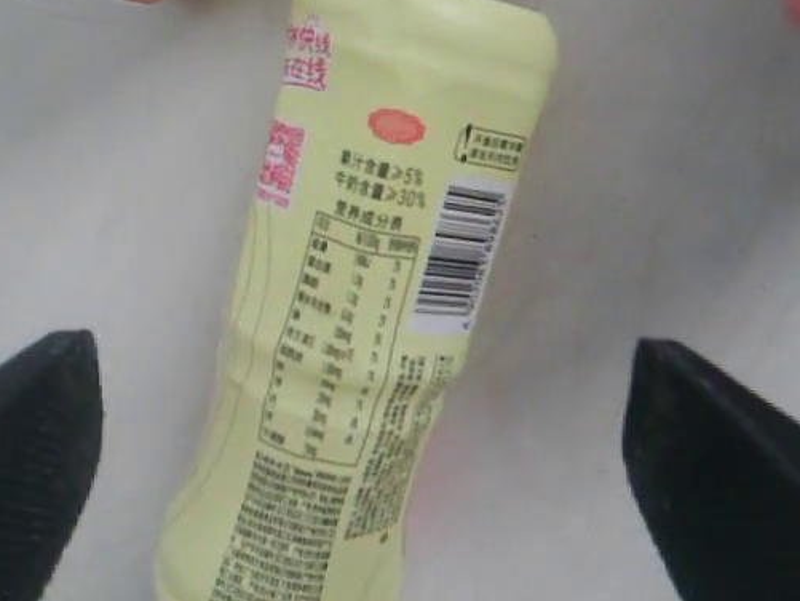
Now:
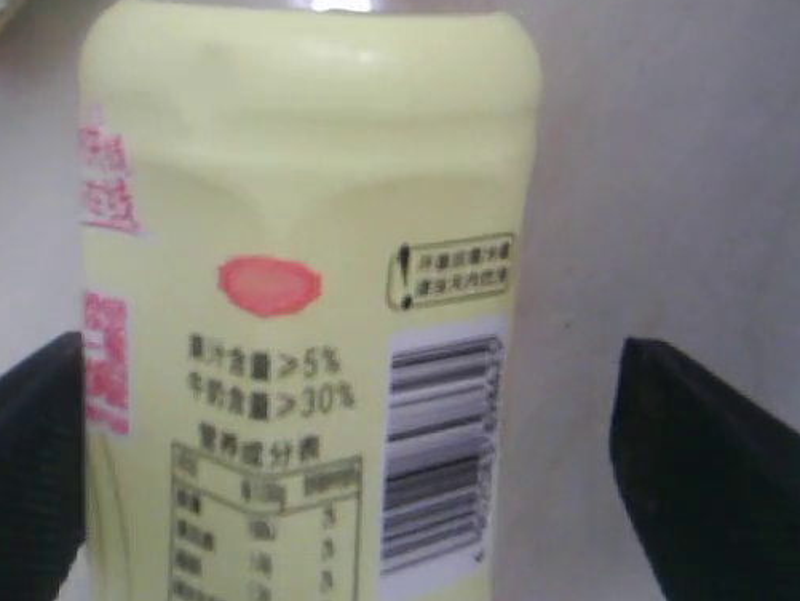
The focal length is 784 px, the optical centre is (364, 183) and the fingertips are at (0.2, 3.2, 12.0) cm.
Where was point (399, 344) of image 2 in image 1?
[454, 181]
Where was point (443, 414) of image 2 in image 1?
[466, 231]
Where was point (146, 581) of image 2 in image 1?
[279, 293]
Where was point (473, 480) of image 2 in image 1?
[472, 276]
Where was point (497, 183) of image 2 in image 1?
[524, 105]
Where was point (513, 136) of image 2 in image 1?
[538, 83]
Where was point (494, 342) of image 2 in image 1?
[501, 199]
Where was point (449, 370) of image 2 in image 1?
[475, 206]
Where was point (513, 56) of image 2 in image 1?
[546, 38]
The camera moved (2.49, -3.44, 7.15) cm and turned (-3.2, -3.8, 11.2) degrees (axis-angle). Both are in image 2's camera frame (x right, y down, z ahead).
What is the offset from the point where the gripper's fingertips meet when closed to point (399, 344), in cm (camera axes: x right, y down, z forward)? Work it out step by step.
In image 1: (454, 181)
Lens distortion: small
Without the rotation = (454, 181) rotated by (3.2, 3.8, -11.2) degrees = (501, 114)
Disparity in y = 114 - 344 = -230 px
Pixels from centre = 114 - 183 = -69 px
Depth = (focal length · move down - pixels from centre · move ahead) / disparity = (784 · (-3.44) - (-69) · 7.15) / (-230) = (-2696.96 - (-493.35)) / (-230) = -2203.61 / (-230) = 9.6 cm
Right of the camera = (x - centre x) · depth / focal length = (399 - 364) · 9.6 / 784 = 0.4 cm
Down from the camera = (y - centre y) · depth / focal length = (344 - 183) · 9.6 / 784 = 2.0 cm
From the fingertips = (right, down, depth) - fingertips = (0.4, 2.0, 9.6) - (0.2, 3.2, 12.0) = (0.2, -1.2, -2.4) cm
Between the fingers? no
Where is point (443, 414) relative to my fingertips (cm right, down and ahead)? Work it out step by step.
In image 1: (466, 231)
Lens distortion: small
Without the rotation = (466, 231) rotated by (3.2, 3.8, -11.2) degrees = (522, 162)
Disparity in y = 162 - 414 = -252 px
Pixels from centre = 162 - 183 = -21 px
Depth = (focal length · move down - pixels from centre · move ahead) / disparity = (784 · (-3.44) - (-21) · 7.15) / (-252) = (-2696.96 - (-150.15)) / (-252) = -2546.81 / (-252) = 10.1 cm
Right of the camera = (x - centre x) · depth / focal length = (443 - 364) · 10.1 / 784 = 1.0 cm
Down from the camera = (y - centre y) · depth / focal length = (414 - 183) · 10.1 / 784 = 3.0 cm
From the fingertips = (right, down, depth) - fingertips = (1.0, 3.0, 10.1) - (0.2, 3.2, 12.0) = (0.8, -0.2, -1.9) cm
Between the fingers? yes
